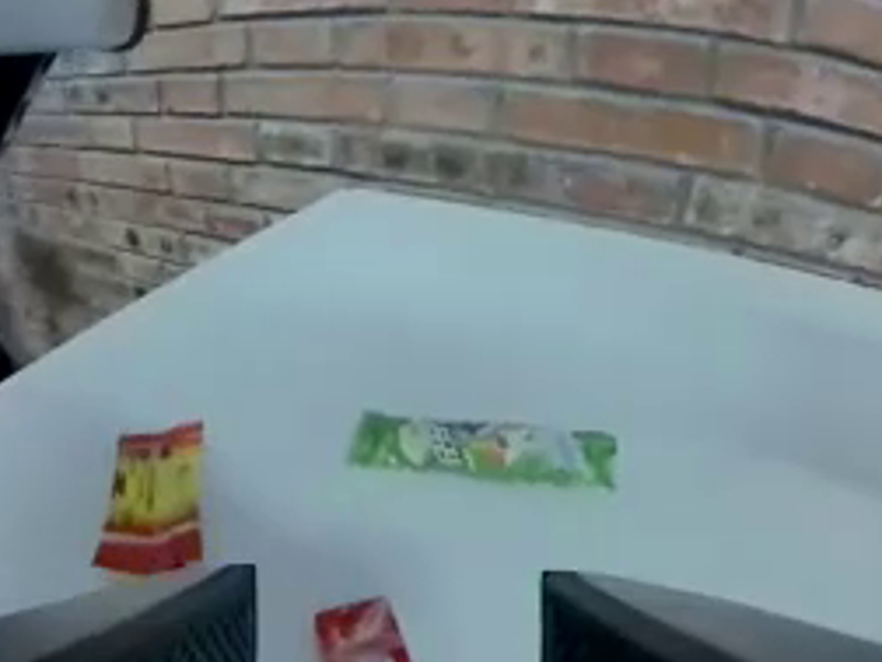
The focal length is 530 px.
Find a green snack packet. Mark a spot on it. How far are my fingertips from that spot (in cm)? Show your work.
Where the fingertips would meet: at (370, 568), depth: about 10.7 cm
Green snack packet: at (421, 446), depth: about 22.7 cm
Ahead = object depth - fingertip depth = 22.7 - 10.7 = 12.0 cm
Right of the fingertips: about 1.5 cm
Down from the fingertips: about 0.3 cm
Straight-line distance = sqrt(ahead^2 + right^2 + down^2) = sqrt(12.0^2 + 1.5^2 + 0.3^2) = 12.1 cm
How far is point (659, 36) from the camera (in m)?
0.396
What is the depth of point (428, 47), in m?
0.487
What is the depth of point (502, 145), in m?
0.503
